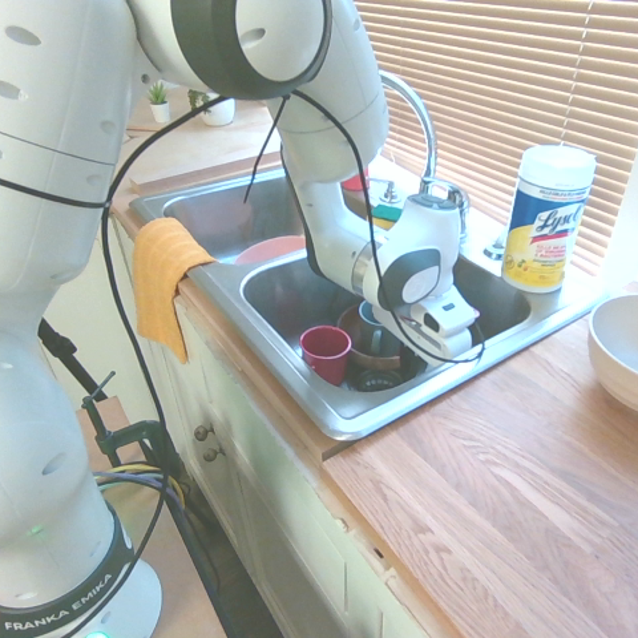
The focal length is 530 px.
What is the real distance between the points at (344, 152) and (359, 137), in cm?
1.9
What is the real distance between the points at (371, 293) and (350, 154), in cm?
21.2
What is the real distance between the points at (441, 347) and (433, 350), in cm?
1.8
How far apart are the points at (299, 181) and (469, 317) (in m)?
0.31
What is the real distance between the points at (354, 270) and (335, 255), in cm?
3.6
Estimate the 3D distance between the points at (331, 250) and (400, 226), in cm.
9.5
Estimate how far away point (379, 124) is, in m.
0.48
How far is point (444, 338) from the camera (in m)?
0.74
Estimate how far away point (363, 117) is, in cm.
46.5
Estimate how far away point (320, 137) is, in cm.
47.0
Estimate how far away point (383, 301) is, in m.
0.66
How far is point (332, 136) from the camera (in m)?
0.47
